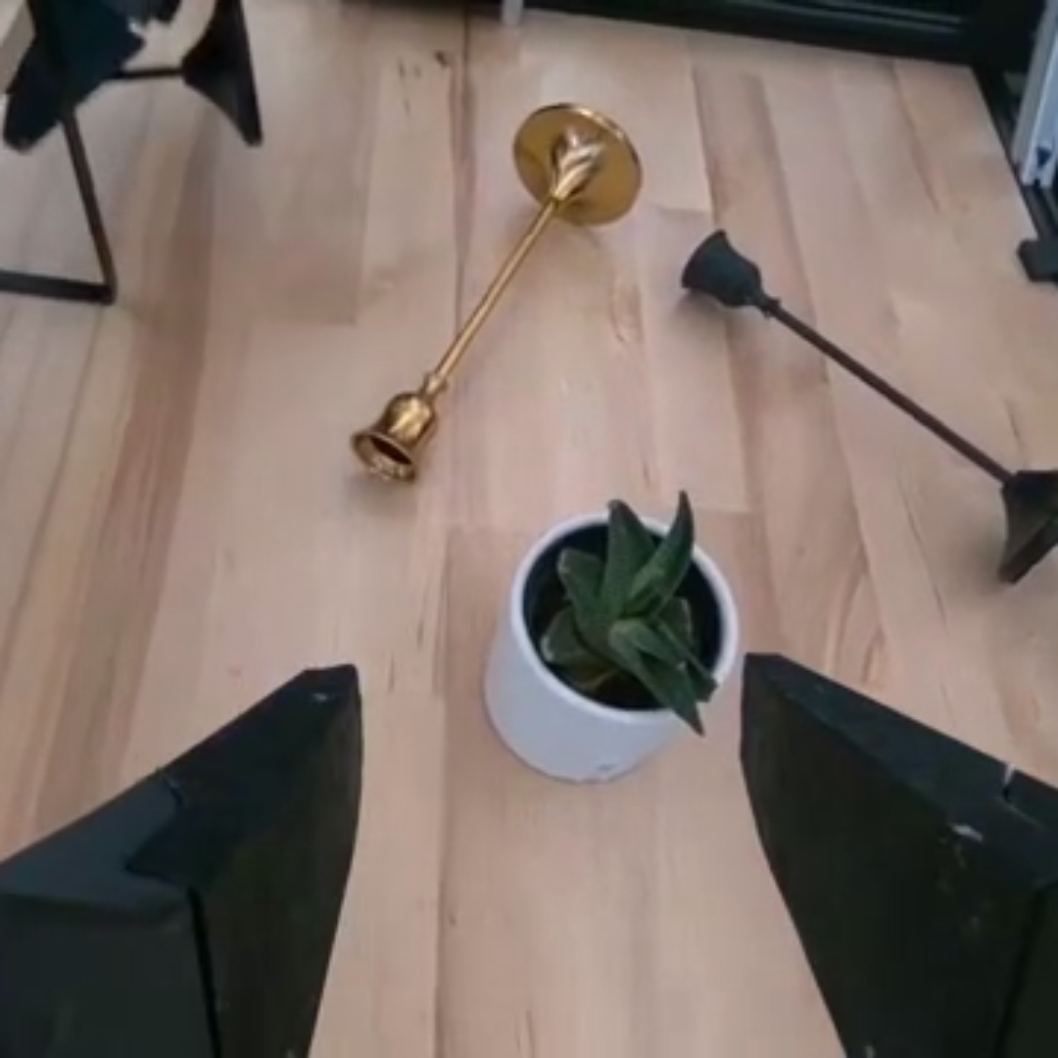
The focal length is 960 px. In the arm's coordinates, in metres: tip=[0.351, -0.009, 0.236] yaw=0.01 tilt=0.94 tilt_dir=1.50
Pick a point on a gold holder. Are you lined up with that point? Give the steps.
Gold holder: pixel (577, 163)
Spot straight below the gripper: (423, 1003)
Gap right in the picture ≈ 0.059 m
Gap up in the picture ≈ 0.356 m
Picture right, in the arm's axes = (cos(yaw), sin(yaw)) = (cos(0.01), sin(0.01)) = (1.000, 0.010)
Picture up, in the arm's axes = (-sin(yaw), cos(yaw)) = (-0.010, 1.000)
Move = gap right * picture right + gap up * picture up = 0.059 * (1.000, 0.010) + 0.356 * (-0.010, 1.000) = (0.055, 0.357) m
Goal = tip + move = (0.351, -0.009) + (0.055, 0.357) = (0.406, 0.348) m
Length of the move = sqrt(0.055^2 + 0.357^2) = 0.361 m
Lined up (within 0.02 m)? 0.361 >= 0.02, so no
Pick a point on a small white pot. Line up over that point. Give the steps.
Small white pot: pixel (586, 739)
Spot straight below the gripper: (423, 1003)
Gap right in the picture ≈ 0.048 m
Gap up in the picture ≈ 0.073 m
Picture right, in the arm's axes = (cos(yaw), sin(yaw)) = (cos(0.01), sin(0.01)) = (1.000, 0.010)
Picture up, in the arm's axes = (-sin(yaw), cos(yaw)) = (-0.010, 1.000)
Move = gap right * picture right + gap up * picture up = 0.048 * (1.000, 0.010) + 0.073 * (-0.010, 1.000) = (0.047, 0.073) m
Goal = tip + move = (0.351, -0.009) + (0.047, 0.073) = (0.398, 0.064) m
Length of the move = sqrt(0.047^2 + 0.073^2) = 0.087 m
Already lined up (within 0.02 m)? 0.087 >= 0.02, so no
